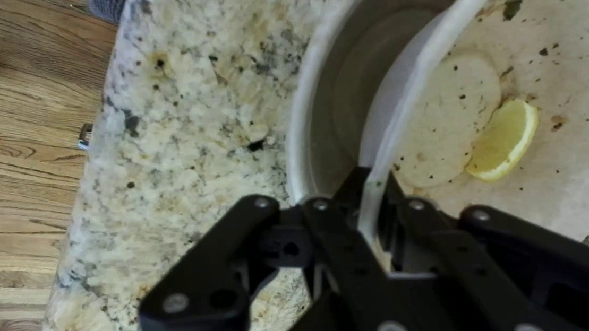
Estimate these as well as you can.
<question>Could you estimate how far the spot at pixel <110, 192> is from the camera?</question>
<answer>About 20.9cm</answer>
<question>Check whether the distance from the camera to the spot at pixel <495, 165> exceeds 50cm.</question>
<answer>No</answer>
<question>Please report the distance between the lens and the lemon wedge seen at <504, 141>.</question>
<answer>About 24.0cm</answer>
